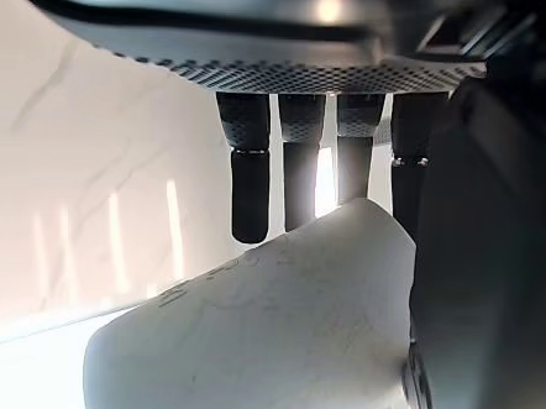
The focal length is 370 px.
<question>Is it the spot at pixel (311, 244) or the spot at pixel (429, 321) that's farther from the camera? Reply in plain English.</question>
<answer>Comparing the spot at pixel (311, 244) with the spot at pixel (429, 321), the object at greater depth is the spot at pixel (311, 244).</answer>
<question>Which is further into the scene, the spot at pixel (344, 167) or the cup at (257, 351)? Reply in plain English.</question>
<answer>Between the cup at (257, 351) and the spot at pixel (344, 167), the one that lies farther from the camera is the spot at pixel (344, 167).</answer>
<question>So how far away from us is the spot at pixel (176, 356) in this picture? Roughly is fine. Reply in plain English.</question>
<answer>The camera sees the spot at pixel (176, 356) at a depth of 4 inches.</answer>
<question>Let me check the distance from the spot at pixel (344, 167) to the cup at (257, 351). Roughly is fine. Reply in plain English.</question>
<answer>The estimated distance from the cup at (257, 351) to the spot at pixel (344, 167) is 3 inches.</answer>
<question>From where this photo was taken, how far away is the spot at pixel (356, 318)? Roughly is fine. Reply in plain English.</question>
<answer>The spot at pixel (356, 318) has a depth from the camera of 4 inches.</answer>
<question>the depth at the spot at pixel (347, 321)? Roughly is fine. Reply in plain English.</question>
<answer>Along the camera's viewing axis, the spot at pixel (347, 321) is 4 inches out.</answer>
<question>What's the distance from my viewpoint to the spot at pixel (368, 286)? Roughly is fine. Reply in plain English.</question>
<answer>The depth of the spot at pixel (368, 286) is 4 inches.</answer>
